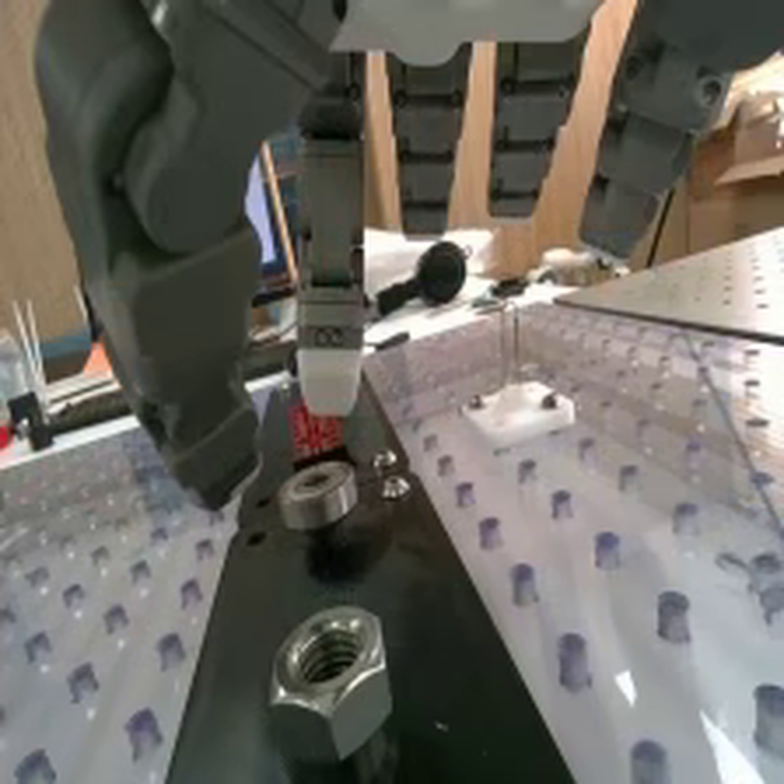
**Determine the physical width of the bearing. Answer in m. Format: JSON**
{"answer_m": 0.022}

